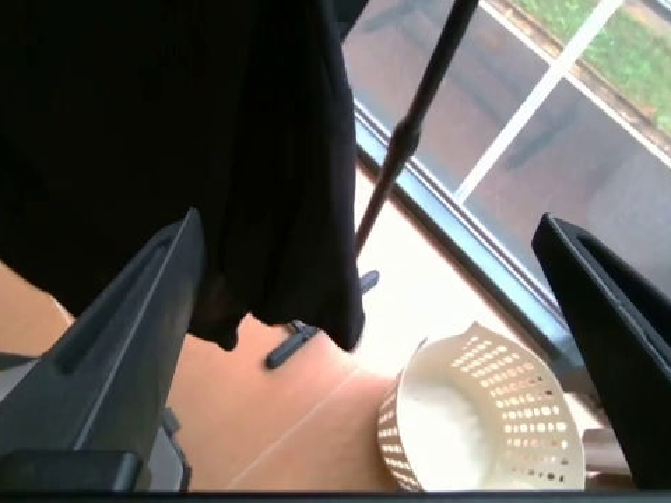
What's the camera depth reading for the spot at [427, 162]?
I'd estimate 1.45 metres.
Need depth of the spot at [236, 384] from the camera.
The camera is 1.14 metres from the spot at [236, 384].
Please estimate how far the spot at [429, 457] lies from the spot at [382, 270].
I get 0.52 metres.
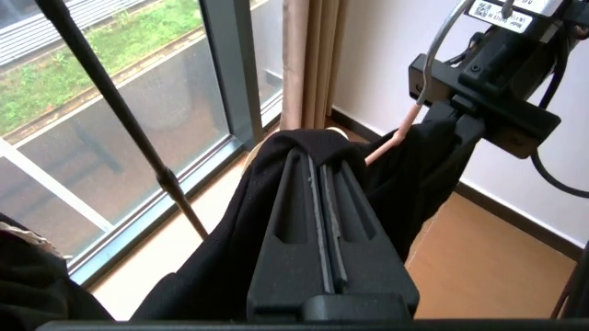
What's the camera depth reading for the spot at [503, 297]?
I'd estimate 1.17 metres.
